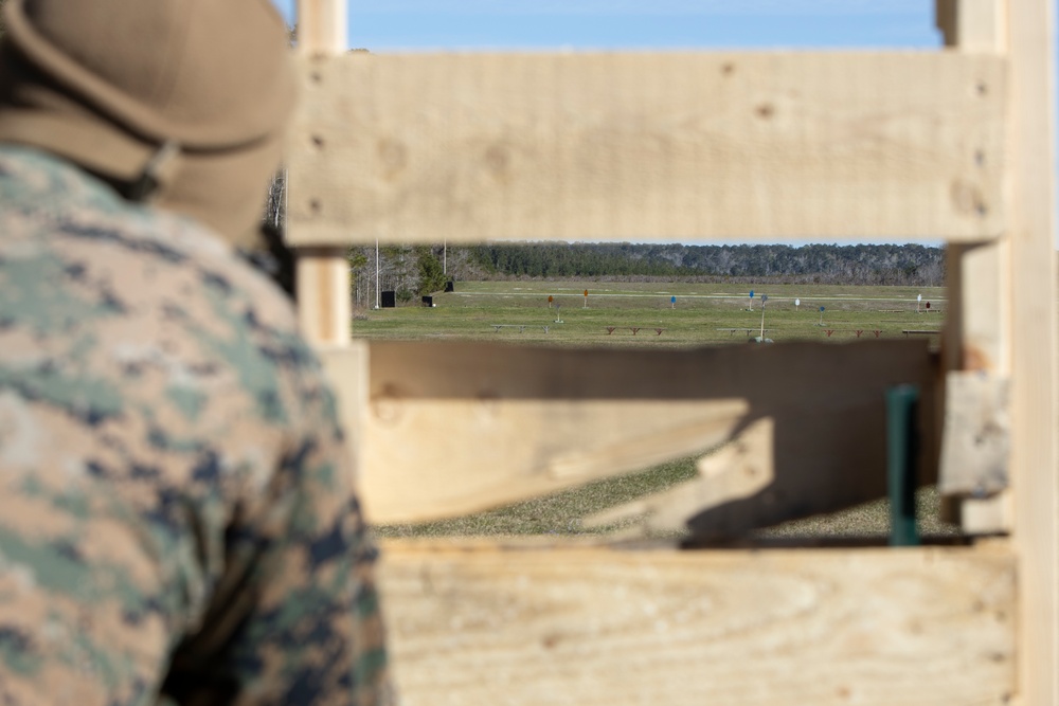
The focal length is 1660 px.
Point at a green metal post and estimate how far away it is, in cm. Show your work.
Position in the image: (901, 462)
Opposite edges: (901, 385), (903, 544)
Size in the image = √((903 − 901)² + (544 − 385)²) = 159 px
Physical size ≈ 22.0 cm
Depth = focal length × physical size ÷ size in the image = 1660 × 22.0 ÷ 159 = 229.7 cm
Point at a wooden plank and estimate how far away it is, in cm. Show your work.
Position in the image: (649, 147)
Opposite edges: (294, 152), (999, 142)
Size in the image = √((999 − 294)² + (152 − 142)²) = 705 px
Physical size ≈ 95.8 cm
Depth = focal length × physical size ÷ size in the image = 1660 × 95.8 ÷ 705 = 225.6 cm
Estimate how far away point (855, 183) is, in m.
2.262
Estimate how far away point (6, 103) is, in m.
2.048
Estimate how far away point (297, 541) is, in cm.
199.9
